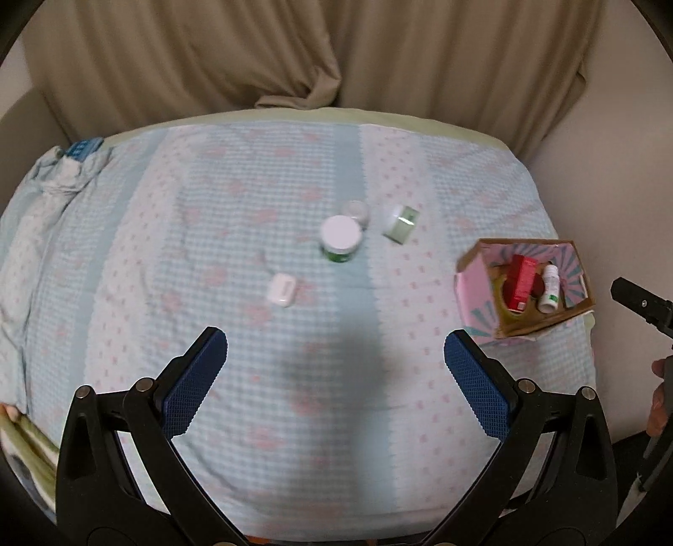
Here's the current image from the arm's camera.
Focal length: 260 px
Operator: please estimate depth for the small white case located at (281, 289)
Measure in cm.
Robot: Looks like 44.2 cm.
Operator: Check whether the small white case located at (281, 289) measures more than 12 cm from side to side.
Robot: No
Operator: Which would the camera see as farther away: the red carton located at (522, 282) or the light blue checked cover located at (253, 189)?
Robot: The light blue checked cover is further.
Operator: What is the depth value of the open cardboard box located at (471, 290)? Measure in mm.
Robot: Depth: 433 mm.
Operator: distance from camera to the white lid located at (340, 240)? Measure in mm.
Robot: The depth is 444 mm.
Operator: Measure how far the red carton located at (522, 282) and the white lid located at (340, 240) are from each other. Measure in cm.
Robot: My estimate is 35.2 cm.
